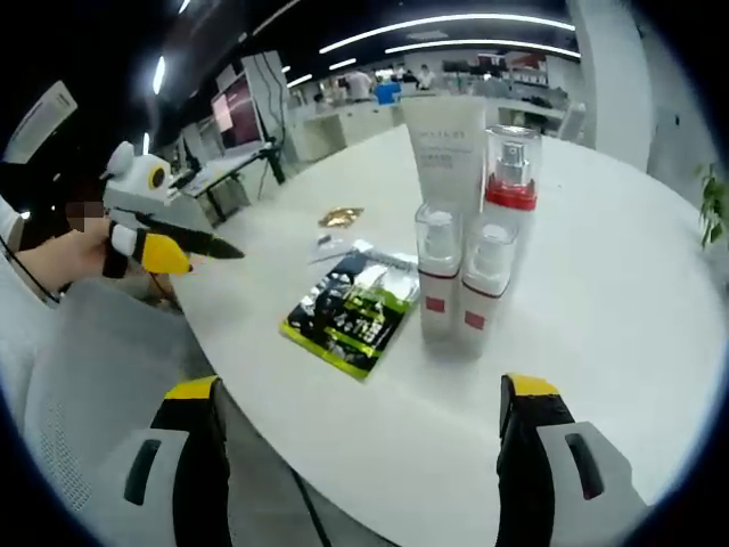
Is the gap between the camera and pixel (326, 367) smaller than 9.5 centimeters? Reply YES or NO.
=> NO.
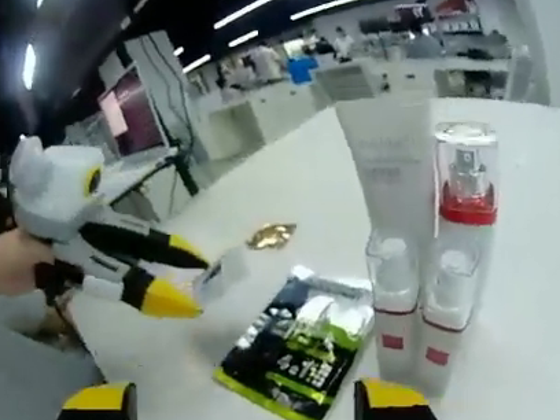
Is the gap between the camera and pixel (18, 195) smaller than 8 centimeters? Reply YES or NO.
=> NO.
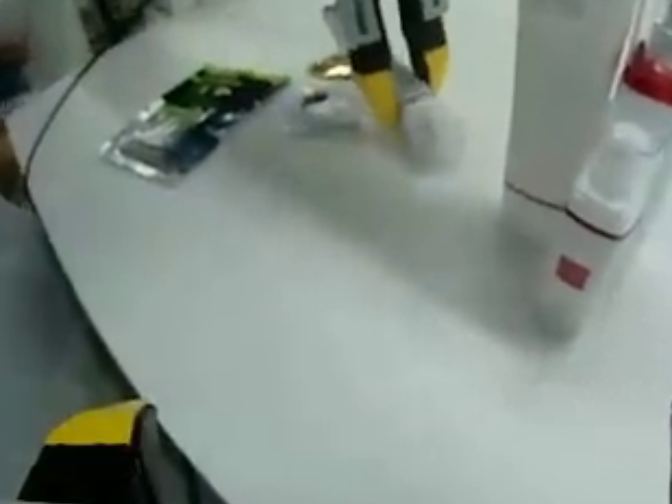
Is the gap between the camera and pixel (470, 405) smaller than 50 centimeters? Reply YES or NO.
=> YES.
